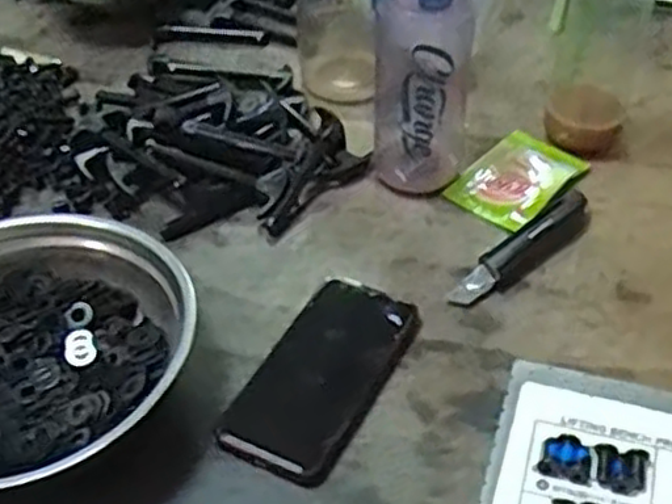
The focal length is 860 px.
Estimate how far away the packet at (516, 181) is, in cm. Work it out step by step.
Edge pixels: (442, 195), (589, 164)
Actual span parallel to the image plane ≈ 12.9 cm
Span in pixels = sqrt((589 - 442)^2 + (195 - 164)^2) = 150 px
Distance = focal length * actual span / span in pixels = 860 * 12.9 / 150 = 74.0 cm
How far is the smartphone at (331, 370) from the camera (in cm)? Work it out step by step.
Edge pixels: (377, 289), (262, 469)
Actual span parallel to the image plane ≈ 14.6 cm
Span in pixels = sqrt((377 - 262)^2 + (469 - 289)^2) = 214 px
Distance = focal length * actual span / span in pixels = 860 * 14.6 / 214 = 58.7 cm
